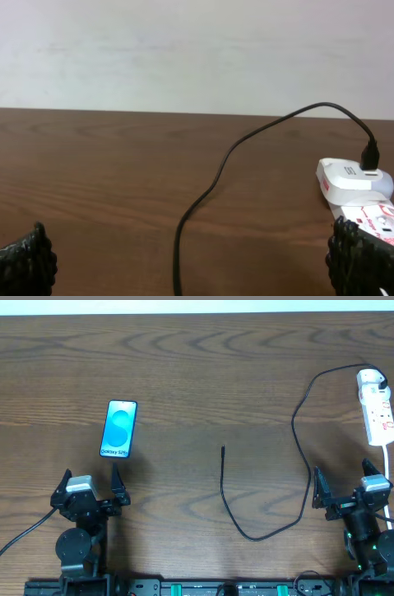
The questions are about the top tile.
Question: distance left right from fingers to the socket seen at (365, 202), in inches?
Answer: 7.8 in right

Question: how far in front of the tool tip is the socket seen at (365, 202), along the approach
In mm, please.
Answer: 187 mm

